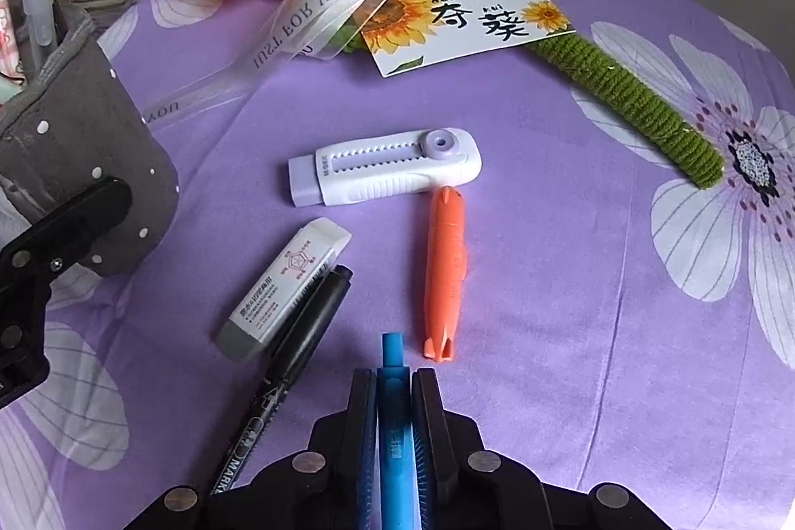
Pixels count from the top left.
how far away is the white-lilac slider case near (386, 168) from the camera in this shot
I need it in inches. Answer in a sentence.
The white-lilac slider case near (386, 168) has a depth from the camera of 6.4 inches.
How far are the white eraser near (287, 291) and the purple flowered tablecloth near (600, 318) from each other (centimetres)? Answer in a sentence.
Going straight from the white eraser near (287, 291) to the purple flowered tablecloth near (600, 318) covers 12.3 centimetres.
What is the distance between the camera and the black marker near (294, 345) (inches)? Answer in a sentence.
The distance from the camera to the black marker near (294, 345) is 5.5 inches.
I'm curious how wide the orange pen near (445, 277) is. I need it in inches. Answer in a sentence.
The breadth of the orange pen near (445, 277) is about 0.6 inches.
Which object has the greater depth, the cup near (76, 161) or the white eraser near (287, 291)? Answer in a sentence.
Between the cup near (76, 161) and the white eraser near (287, 291), the object deeper in the scene is the white eraser.
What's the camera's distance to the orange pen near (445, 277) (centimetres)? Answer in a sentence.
Measured from the camera, the orange pen near (445, 277) is 15.0 centimetres away.
